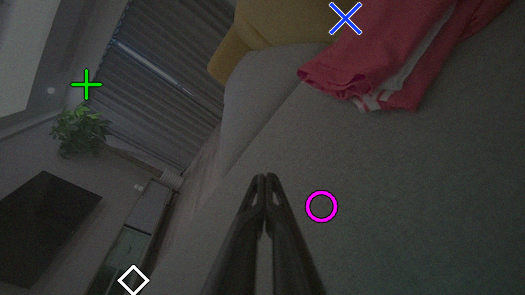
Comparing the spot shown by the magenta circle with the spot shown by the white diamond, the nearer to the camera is the spot shown by the magenta circle.
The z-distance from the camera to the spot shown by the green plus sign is ten feet.
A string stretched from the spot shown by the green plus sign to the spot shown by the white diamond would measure ten feet.
